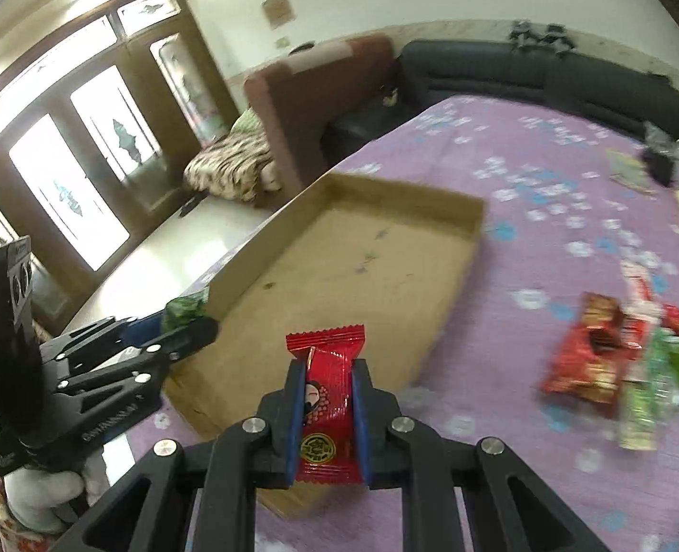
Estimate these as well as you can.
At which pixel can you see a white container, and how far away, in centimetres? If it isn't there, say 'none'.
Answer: none
Check which of the red snack packet at <328, 412> and the surface at <478, 64> is farther from the camera. If it isn't there, say 'none'.
Answer: The surface at <478, 64>
Which is farther away in this picture, the surface at <340, 412> or the surface at <215, 114>?
Answer: The surface at <215, 114>
